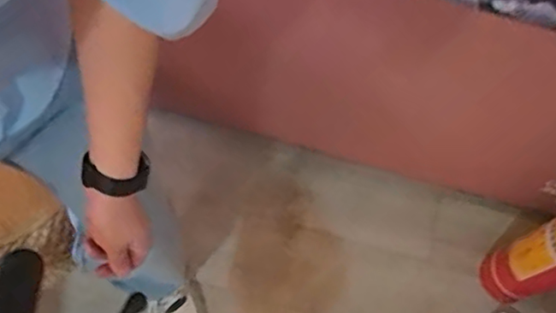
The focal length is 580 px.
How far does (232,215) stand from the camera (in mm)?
1380

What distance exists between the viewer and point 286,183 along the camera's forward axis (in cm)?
143.1

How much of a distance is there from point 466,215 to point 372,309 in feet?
1.14

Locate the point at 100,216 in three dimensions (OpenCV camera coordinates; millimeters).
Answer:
(-180, 62, 572)

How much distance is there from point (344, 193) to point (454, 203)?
0.28 m

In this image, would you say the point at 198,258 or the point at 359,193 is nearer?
the point at 198,258

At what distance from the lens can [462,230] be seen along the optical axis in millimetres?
1424

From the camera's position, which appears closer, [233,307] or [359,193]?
[233,307]

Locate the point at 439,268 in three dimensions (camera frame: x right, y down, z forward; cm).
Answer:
(37.8, 26.7, 137.5)

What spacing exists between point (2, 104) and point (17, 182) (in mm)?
466

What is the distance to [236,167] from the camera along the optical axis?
1.42 m

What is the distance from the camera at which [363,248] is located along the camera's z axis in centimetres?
138.4

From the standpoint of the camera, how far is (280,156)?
1.45m

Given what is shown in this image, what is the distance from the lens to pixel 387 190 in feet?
4.79

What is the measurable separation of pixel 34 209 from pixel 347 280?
0.72m

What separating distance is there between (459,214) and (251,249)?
52.4 cm

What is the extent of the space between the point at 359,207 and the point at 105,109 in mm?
994

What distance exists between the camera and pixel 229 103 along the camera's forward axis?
1.27m

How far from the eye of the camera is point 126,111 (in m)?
0.52

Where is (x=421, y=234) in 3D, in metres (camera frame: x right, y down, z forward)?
(0.345, 0.194, 1.419)
